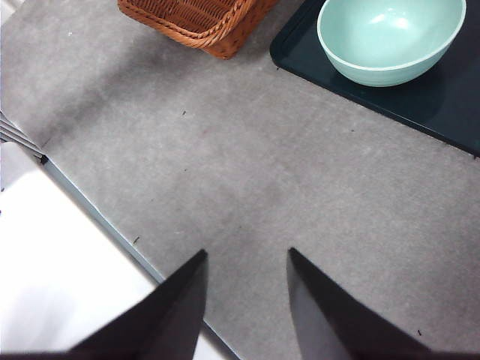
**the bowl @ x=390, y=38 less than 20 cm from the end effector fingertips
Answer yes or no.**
No

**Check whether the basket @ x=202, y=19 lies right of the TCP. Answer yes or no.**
No

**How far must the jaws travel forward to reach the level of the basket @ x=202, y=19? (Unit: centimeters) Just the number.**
39.0

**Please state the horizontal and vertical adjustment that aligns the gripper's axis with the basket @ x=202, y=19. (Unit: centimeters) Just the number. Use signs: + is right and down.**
[-5.7, -10.7]

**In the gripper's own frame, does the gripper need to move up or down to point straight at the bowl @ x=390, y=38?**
up

